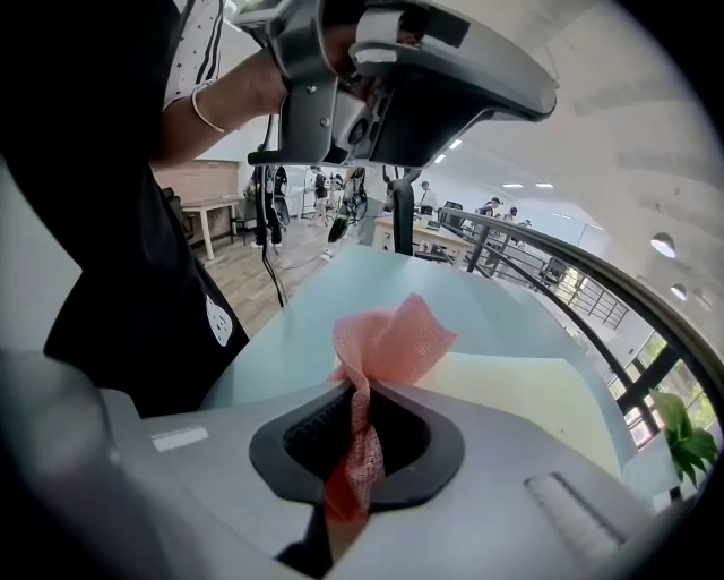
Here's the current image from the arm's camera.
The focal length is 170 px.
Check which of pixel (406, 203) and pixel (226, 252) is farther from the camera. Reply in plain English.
Pixel (226, 252) is further away.
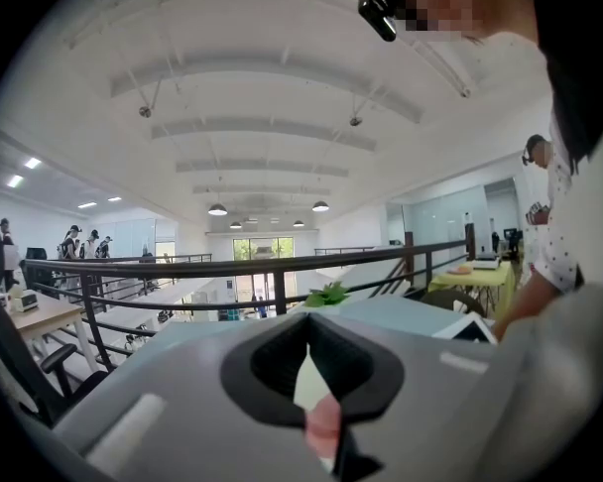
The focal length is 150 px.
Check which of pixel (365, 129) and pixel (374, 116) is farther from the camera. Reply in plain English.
Pixel (365, 129) is further away.
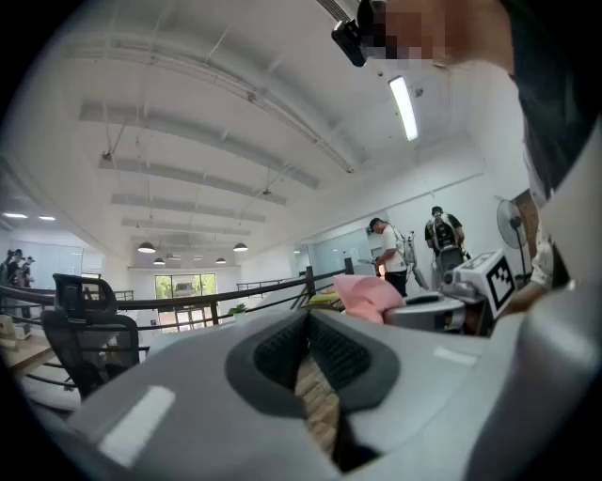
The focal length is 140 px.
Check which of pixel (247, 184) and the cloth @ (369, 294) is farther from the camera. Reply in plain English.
Pixel (247, 184) is further away.
